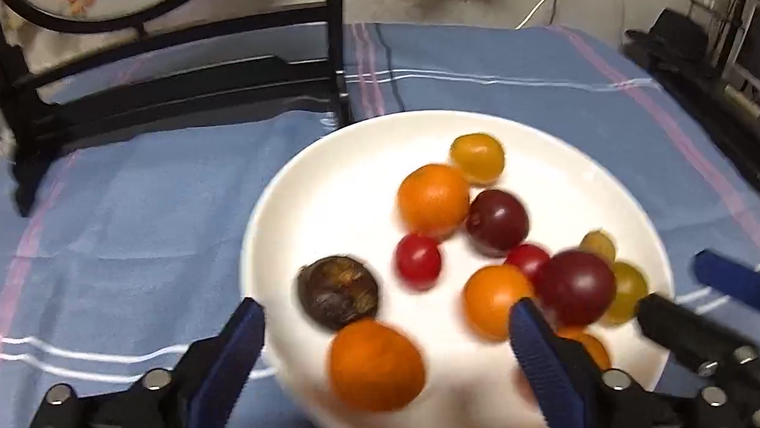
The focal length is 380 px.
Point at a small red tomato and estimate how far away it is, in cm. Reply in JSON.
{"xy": [420, 260], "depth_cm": 19.6}
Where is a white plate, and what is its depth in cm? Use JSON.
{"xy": [343, 183], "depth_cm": 25.8}
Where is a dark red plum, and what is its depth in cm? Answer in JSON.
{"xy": [576, 288], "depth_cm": 16.0}
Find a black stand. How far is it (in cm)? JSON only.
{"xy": [147, 98], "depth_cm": 28.7}
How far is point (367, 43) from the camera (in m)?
0.454
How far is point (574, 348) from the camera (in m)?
0.084
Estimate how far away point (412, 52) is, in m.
0.444
